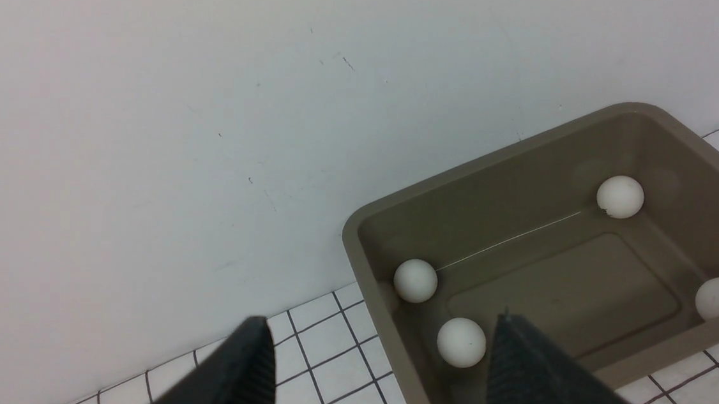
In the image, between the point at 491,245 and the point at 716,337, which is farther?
the point at 491,245

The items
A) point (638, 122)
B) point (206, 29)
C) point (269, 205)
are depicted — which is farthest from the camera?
point (638, 122)

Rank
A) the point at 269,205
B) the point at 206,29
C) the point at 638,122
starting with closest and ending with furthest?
the point at 206,29
the point at 269,205
the point at 638,122

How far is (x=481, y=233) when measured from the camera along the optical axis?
0.534 metres

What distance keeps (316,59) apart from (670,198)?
1.096 feet

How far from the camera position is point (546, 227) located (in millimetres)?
551

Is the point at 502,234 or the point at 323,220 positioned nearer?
the point at 323,220

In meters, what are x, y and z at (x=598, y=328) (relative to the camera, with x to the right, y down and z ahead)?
(0.196, 0.104, 0.470)

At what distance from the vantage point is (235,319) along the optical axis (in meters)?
0.545

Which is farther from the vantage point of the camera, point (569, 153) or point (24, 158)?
point (569, 153)

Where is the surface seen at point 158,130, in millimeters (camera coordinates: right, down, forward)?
(-135, -48, 391)

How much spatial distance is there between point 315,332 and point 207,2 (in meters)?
0.307

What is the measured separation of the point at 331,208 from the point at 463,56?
164mm

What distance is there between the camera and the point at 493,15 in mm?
421

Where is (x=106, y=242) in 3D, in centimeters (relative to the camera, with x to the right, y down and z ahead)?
(-19.0, 3.1, 43.8)

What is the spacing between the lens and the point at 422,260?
0.514m

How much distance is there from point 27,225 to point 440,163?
32.0 cm

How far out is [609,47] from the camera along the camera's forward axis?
47.8 cm

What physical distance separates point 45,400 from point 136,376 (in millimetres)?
80

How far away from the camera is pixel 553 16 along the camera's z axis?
1.440 feet

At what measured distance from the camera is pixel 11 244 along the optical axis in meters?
0.411

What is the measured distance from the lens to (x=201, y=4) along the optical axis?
13.62 inches

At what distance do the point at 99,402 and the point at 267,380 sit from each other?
504 millimetres
